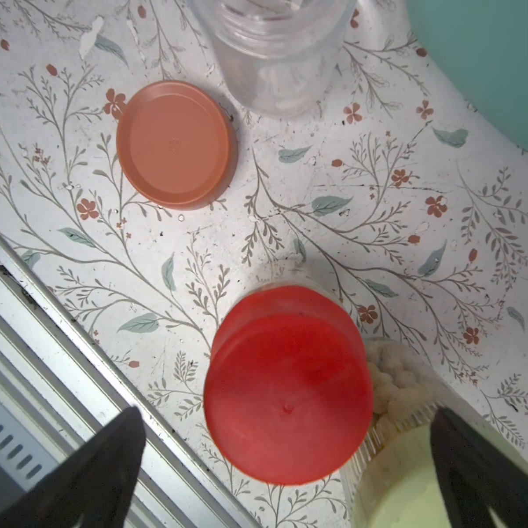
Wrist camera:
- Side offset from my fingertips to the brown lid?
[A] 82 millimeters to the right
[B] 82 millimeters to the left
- B
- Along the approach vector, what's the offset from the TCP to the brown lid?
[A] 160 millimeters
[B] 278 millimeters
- A
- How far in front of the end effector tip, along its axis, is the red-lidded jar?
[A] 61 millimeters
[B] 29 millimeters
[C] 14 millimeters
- C
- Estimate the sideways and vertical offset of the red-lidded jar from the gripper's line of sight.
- 1 millimeter to the left, 1 millimeter up
